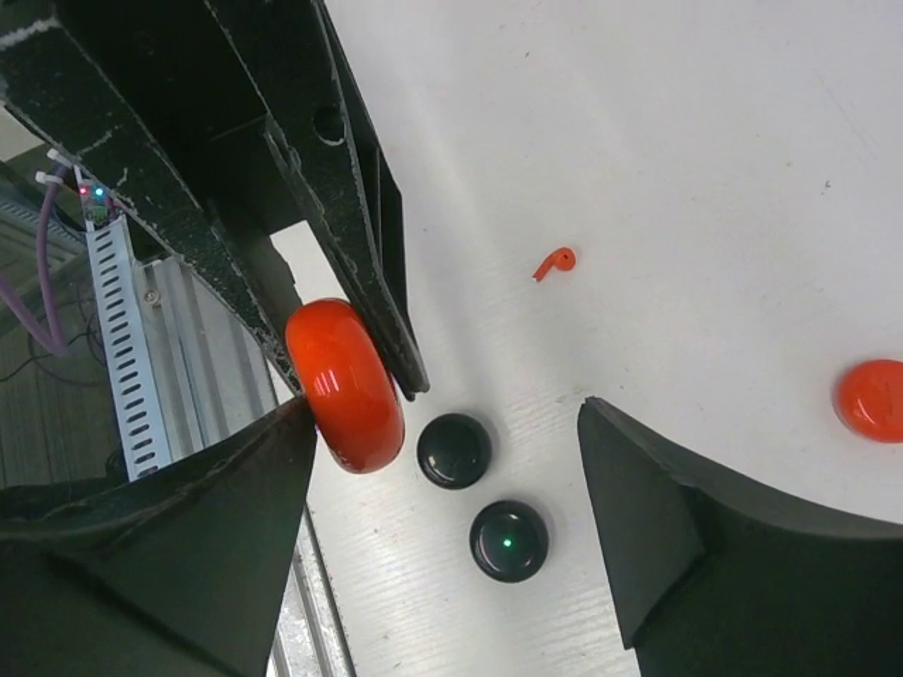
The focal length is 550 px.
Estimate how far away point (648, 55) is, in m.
0.41
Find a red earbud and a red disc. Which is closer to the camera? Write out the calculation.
Red earbud: pixel (553, 263), depth ≈ 38.1 cm
Red disc: pixel (874, 399), depth ≈ 31.5 cm
Compare the depths: 31.5 < 38.1
Answer: red disc
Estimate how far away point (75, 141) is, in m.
0.12
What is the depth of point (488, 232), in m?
0.40
